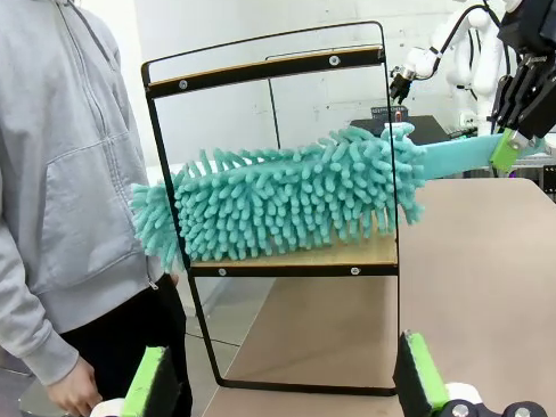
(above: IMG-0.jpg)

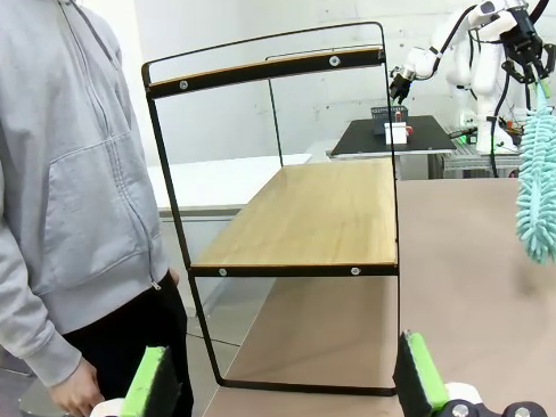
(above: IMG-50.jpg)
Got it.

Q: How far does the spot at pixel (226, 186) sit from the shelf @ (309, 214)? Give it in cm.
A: about 87.6 cm
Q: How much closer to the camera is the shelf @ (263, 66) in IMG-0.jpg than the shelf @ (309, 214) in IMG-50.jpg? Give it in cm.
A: 16.6 cm
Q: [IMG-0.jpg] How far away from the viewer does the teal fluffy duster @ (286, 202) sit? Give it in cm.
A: about 35.9 cm
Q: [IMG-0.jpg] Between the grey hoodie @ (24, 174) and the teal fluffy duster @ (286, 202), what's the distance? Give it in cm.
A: about 39.1 cm
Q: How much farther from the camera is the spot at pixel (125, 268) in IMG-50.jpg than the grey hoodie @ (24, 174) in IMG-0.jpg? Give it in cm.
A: 14.3 cm
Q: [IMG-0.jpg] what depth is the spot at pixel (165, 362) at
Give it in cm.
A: about 12.6 cm
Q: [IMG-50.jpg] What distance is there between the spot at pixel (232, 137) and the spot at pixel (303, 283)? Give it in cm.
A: about 231.2 cm
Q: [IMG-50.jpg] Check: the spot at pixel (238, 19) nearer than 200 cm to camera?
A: no
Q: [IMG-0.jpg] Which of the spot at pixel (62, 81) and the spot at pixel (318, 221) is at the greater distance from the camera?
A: the spot at pixel (62, 81)
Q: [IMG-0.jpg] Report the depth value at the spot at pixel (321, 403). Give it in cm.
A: about 40.1 cm
